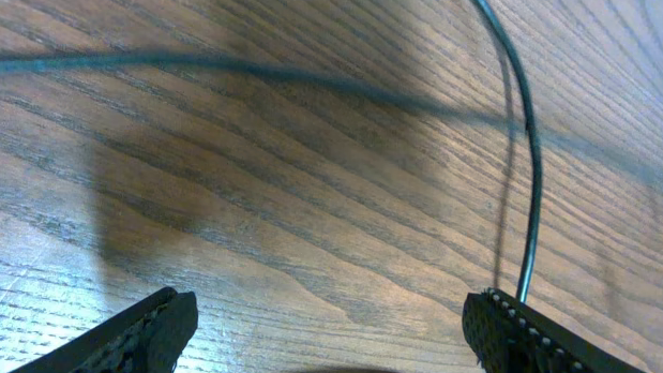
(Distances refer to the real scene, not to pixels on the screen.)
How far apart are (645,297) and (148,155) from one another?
1.088 ft

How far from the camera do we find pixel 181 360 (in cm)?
12.3

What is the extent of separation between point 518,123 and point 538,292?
98 mm

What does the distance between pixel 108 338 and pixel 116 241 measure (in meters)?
0.06

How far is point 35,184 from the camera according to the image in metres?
0.10

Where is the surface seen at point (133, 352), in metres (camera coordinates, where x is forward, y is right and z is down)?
(0.074, -0.042, 0.035)

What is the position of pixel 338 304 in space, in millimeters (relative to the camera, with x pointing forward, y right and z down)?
(147, 3, 50)

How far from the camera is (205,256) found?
124mm

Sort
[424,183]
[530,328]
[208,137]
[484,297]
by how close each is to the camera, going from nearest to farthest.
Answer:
1. [530,328]
2. [484,297]
3. [208,137]
4. [424,183]

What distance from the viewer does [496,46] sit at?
6.85 inches

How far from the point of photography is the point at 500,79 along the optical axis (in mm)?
177

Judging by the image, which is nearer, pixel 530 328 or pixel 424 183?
pixel 530 328

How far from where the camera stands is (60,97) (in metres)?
0.10

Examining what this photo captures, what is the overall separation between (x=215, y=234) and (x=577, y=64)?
0.722 feet

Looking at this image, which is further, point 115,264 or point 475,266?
point 475,266

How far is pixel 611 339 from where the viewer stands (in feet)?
0.77

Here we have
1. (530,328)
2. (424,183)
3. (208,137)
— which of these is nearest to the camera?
(530,328)

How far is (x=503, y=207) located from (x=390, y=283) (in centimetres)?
7.7

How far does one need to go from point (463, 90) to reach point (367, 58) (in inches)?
2.11

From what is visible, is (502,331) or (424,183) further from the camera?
(424,183)

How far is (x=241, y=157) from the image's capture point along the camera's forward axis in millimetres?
127

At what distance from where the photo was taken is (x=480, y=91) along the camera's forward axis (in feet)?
0.56

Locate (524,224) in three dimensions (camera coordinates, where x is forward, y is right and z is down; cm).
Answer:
(19.1, 10.7, 2.1)
